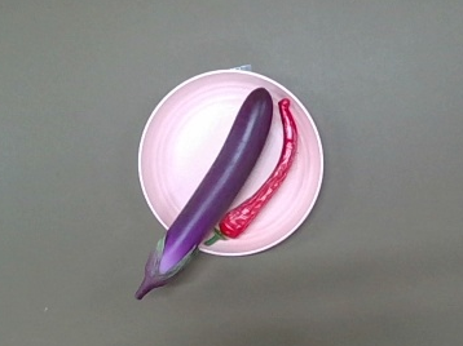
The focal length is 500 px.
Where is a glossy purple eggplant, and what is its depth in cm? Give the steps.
Position in the image: (226, 176)
Endpoints: (155, 287), (271, 98)
Apparent size = sqrt((271 - 155)^2 + (287 - 98)^2) = 222 px
True size ≈ 23.3 cm
Depth = focal length * true size / apparent size = 500 * 23.3 / 222 = 52.5 cm
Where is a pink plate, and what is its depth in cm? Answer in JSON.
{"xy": [189, 124], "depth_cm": 54.8}
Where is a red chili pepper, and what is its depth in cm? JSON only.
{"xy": [241, 217], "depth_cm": 53.9}
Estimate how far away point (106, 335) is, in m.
0.579
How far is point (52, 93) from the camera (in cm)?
55.9
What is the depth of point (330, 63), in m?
0.543
